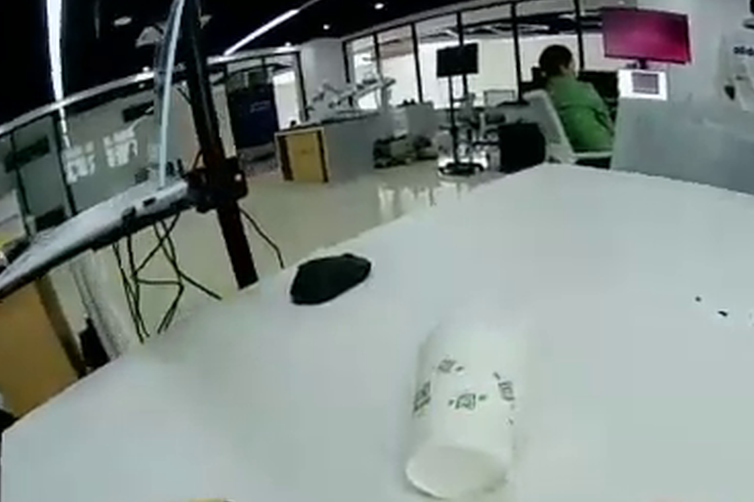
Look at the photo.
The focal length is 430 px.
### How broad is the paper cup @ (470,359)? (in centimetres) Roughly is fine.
5

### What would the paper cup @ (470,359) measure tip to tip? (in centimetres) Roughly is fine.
11

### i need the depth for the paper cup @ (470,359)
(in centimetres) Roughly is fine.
24

